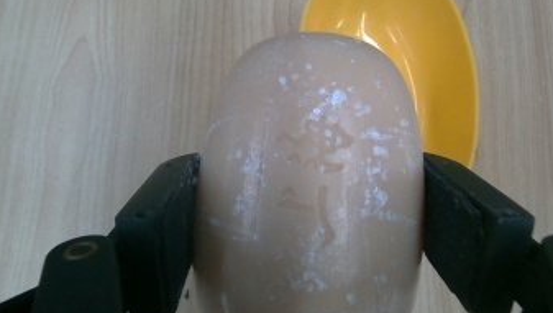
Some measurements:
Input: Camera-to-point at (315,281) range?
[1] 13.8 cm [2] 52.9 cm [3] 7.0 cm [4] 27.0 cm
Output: 3
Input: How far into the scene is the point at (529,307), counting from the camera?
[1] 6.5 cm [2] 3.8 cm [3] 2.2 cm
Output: 1
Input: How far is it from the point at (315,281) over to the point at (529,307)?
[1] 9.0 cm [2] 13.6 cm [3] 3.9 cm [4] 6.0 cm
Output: 3
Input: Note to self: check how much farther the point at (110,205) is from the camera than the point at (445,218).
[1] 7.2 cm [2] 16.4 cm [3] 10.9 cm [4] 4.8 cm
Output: 3
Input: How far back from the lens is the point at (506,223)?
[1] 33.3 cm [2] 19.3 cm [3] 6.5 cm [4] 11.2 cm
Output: 3
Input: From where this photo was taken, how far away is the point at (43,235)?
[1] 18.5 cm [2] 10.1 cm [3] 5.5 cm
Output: 1
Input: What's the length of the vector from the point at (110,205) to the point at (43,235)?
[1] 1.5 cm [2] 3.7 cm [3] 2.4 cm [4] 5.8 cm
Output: 2
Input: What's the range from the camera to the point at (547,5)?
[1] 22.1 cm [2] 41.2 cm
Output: 1
